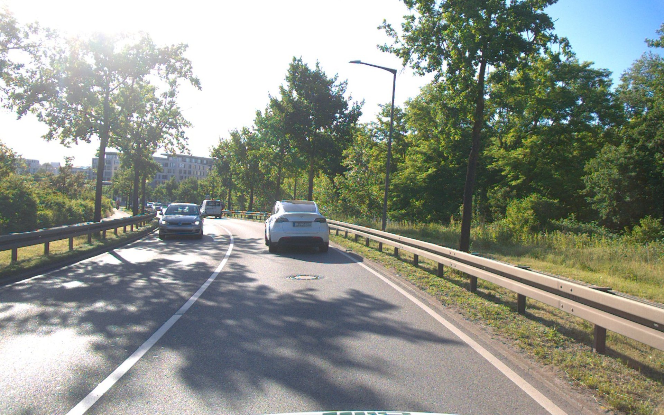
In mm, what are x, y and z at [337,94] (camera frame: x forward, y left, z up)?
(35680, -9, 6641)

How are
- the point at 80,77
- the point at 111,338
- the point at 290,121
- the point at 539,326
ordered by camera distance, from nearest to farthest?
the point at 111,338 → the point at 539,326 → the point at 80,77 → the point at 290,121

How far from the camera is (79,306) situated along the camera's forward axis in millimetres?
8297

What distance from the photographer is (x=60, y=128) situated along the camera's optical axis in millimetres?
21199

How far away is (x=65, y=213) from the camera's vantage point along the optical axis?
28.9 m

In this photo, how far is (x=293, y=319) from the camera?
7.44m

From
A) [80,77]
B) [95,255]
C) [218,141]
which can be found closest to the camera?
[95,255]

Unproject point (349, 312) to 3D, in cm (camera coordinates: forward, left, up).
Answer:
(808, -18, -149)

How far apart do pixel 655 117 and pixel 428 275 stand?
17.8m

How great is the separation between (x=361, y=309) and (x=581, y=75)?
3072 cm

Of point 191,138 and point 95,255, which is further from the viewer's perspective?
point 191,138

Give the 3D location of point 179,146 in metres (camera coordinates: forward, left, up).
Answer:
(36.17, 10.23, 3.57)

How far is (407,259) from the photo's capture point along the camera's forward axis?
48.3ft

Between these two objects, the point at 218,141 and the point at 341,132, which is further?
the point at 218,141

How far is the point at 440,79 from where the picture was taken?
12.5m

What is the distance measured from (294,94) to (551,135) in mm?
17065

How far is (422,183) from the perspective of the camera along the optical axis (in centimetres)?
4317

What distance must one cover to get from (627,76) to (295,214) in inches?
1113

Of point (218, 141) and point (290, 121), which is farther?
point (218, 141)

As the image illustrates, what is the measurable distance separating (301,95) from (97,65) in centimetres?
1572

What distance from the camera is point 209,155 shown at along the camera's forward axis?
70.1m

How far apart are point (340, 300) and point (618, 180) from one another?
2039 cm

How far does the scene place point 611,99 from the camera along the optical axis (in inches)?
1324
